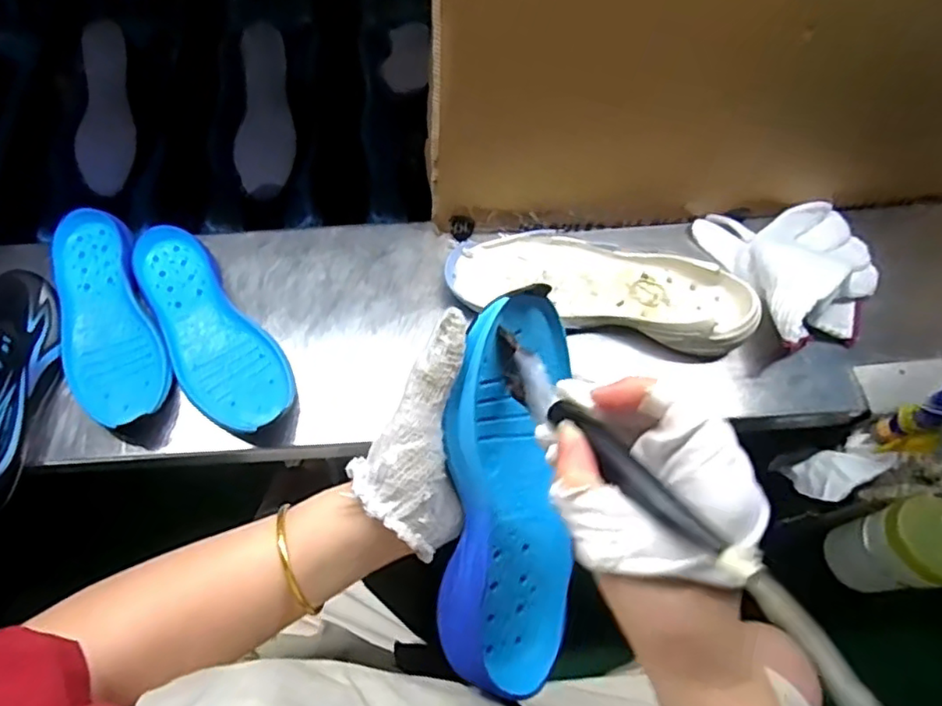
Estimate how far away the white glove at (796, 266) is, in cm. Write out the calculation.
Endpoints: (692, 223), (853, 338)
Real span ≈ 19.6 cm
Apparent span = √((853 - 692)² + (338 - 223)²) = 198 px
Focal length ≈ 620 px
Depth = focal length × real span / apparent span = 620 × 19.6 / 198 = 61.4 cm
